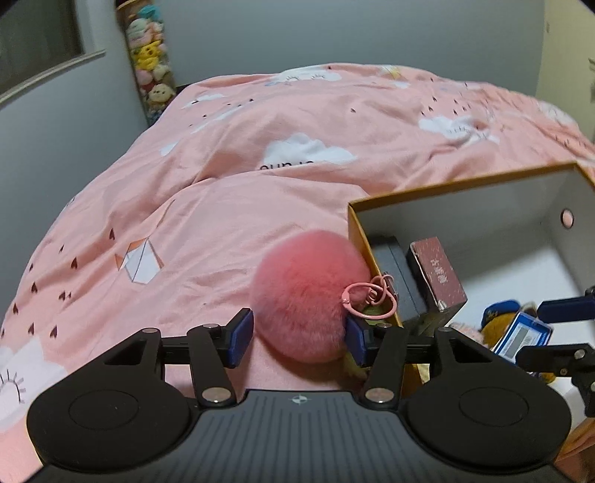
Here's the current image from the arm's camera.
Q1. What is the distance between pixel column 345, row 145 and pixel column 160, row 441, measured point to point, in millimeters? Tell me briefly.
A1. Roughly 450 mm in a straight line.

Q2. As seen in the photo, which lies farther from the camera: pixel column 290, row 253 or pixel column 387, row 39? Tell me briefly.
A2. pixel column 387, row 39

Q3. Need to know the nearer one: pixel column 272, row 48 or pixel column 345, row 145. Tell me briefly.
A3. The nearer one is pixel column 345, row 145.

